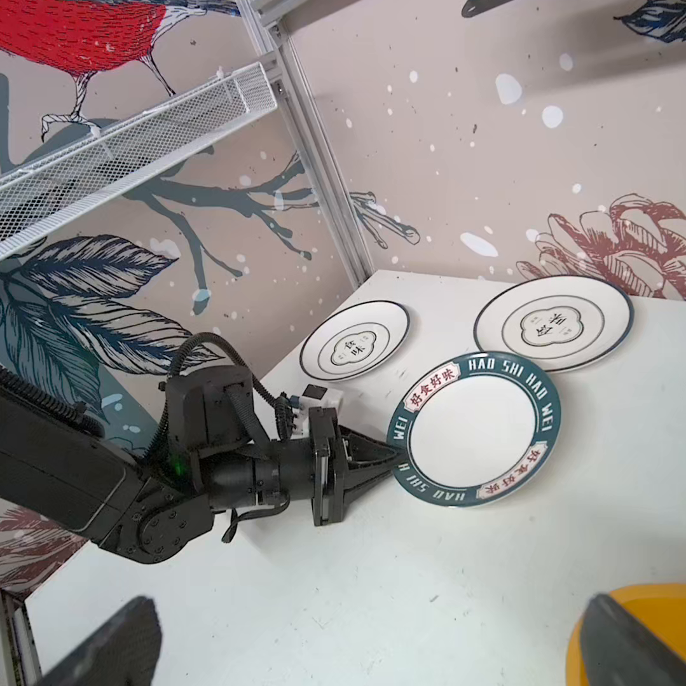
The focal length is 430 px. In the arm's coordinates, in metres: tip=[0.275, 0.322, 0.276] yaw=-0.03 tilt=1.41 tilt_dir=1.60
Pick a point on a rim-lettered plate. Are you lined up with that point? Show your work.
Rim-lettered plate: pixel (477, 416)
Where the gripper would land, going straight down: below the picture
Offset right in the picture ≈ 0.034 m
Offset up in the picture ≈ 0.310 m
Picture right, in the arm's axes = (cos(yaw), sin(yaw)) = (cos(-0.03), sin(-0.03)) = (1.000, -0.030)
Picture up, in the arm's axes = (-sin(yaw), cos(yaw)) = (0.030, 1.000)
Move = offset right × picture right + offset up × picture up = 0.034 × (1.000, -0.030) + 0.310 × (0.030, 1.000) = (0.043, 0.309) m
Goal = tip + move = (0.275, 0.322) + (0.043, 0.309) = (0.318, 0.631) m
Length of the move = √(0.043² + 0.309²) = 0.312 m
Lined up (within 0.02 m)? 0.312 ≥ 0.02, so no
